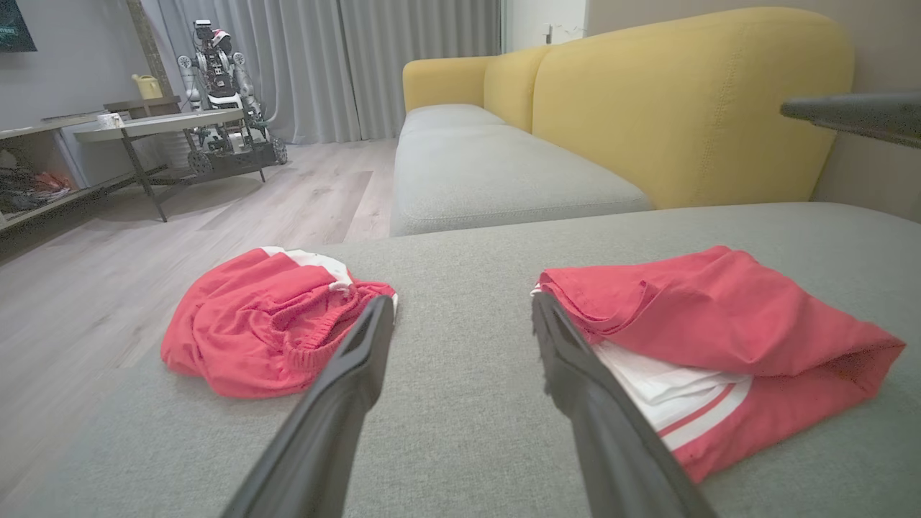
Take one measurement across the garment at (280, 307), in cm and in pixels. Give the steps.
Physical size ~ 15.4 cm
Edges: (205, 378), (331, 259)
Size in pixels = sqrt((331 - 205)**2 + (378 - 259)**2) = 173 px
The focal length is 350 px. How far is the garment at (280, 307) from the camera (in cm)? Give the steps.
Depth = focal length * physical size / size in pixels = 350 * 15.4 / 173 = 31.2 cm
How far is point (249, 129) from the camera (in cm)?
259.7
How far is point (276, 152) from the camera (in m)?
2.722
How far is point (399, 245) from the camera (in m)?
0.488
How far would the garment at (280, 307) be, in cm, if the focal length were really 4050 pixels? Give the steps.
Depth = focal length * physical size / size in pixels = 4050 * 15.4 / 173 = 360.5 cm
